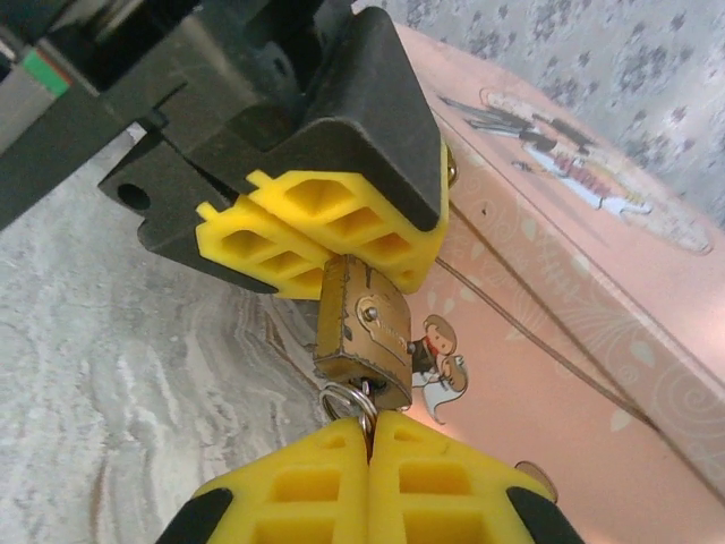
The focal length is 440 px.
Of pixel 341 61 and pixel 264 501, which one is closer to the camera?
pixel 264 501

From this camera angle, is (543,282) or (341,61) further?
(543,282)

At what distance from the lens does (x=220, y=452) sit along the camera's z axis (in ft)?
0.479

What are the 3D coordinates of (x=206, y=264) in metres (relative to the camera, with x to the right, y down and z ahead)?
(-0.035, -0.002, 0.097)

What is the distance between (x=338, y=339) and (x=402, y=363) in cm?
1.9

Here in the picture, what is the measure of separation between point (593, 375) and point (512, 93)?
175 millimetres

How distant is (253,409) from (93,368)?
56mm

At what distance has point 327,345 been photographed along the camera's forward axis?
89mm

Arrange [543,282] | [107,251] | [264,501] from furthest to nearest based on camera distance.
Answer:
[107,251], [543,282], [264,501]

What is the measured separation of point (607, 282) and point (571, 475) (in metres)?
0.050

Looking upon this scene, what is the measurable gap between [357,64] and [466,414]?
10.1 centimetres

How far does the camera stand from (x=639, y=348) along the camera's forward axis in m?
0.096

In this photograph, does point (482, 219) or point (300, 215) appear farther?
point (482, 219)

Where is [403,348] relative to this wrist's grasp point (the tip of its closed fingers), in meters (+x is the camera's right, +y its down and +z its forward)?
(0.008, -0.018, 0.009)

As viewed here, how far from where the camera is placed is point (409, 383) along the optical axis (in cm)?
9.8

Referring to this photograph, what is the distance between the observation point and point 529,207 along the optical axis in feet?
0.366

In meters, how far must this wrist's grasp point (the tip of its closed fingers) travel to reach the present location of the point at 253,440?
0.075

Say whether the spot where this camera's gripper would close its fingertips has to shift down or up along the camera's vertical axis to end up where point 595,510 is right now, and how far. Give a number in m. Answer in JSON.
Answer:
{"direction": "down", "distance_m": 0.022}

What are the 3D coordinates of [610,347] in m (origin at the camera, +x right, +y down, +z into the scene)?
(0.056, 0.017, 0.100)

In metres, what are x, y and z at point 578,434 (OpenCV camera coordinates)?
(0.053, 0.040, 0.109)

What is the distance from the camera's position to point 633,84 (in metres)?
0.470

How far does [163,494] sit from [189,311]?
0.071m

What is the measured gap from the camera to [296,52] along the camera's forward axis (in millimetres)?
77

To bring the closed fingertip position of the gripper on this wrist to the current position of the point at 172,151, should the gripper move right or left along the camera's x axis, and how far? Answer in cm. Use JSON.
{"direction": "left", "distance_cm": 3.2}

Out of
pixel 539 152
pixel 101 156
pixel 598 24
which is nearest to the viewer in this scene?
pixel 539 152

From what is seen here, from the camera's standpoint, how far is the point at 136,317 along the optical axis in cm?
17.0

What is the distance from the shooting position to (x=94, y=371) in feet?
0.494
